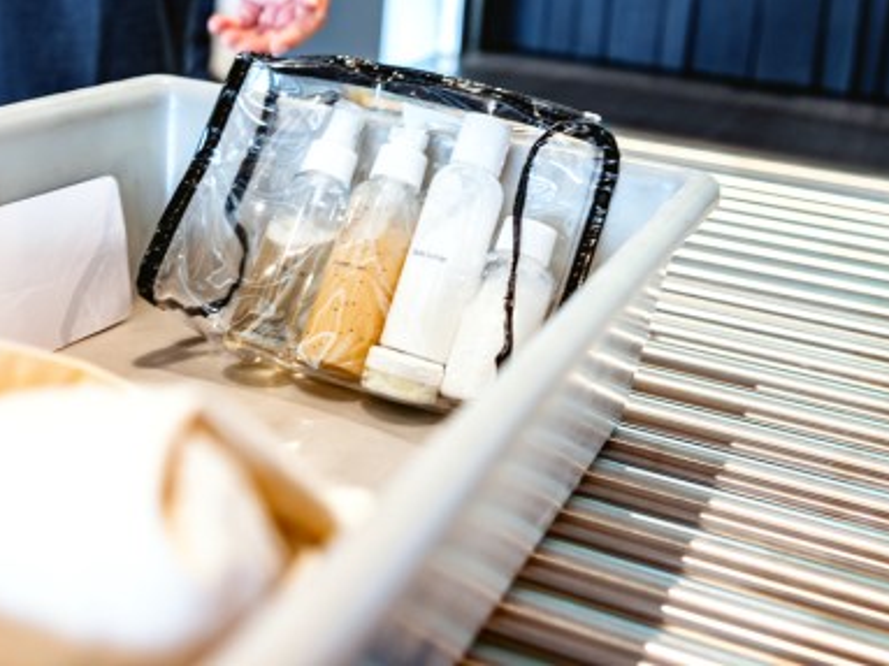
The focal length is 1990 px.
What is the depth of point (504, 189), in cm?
106.8
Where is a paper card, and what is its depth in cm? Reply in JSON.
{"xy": [3, 270], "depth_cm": 106.6}
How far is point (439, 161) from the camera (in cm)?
109.4
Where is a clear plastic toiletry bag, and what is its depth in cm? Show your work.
Pixel: (379, 223)
Edge pixels: (152, 242), (606, 210)
Size in the image = sqrt((606 - 152)^2 + (242 - 210)^2) = 455 px
Actual size: about 24.5 cm
Depth = focal length * actual size / size in the image = 1990 * 24.5 / 455 = 107.2 cm
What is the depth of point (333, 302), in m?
1.05
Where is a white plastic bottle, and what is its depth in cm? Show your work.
Pixel: (442, 265)
Edge pixels: (395, 397), (493, 117)
Size in the image = sqrt((493 - 395)^2 + (397 - 117)^2) = 297 px
Actual size: about 15.4 cm
Depth = focal length * actual size / size in the image = 1990 * 15.4 / 297 = 103.2 cm
